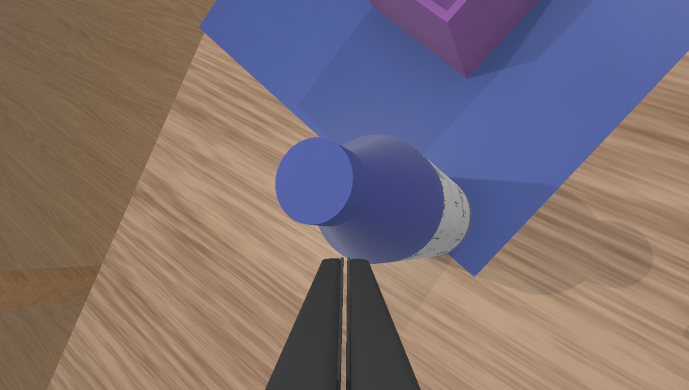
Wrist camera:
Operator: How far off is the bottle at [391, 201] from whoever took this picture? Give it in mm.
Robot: ~154 millimeters
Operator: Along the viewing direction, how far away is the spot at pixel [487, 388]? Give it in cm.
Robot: ~27.1 centimeters
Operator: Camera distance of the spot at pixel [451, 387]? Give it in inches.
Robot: ~11.1 inches
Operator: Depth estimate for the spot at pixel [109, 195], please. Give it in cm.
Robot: ~139.4 centimeters
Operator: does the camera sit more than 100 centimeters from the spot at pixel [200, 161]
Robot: nope
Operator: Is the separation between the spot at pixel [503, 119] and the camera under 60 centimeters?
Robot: yep
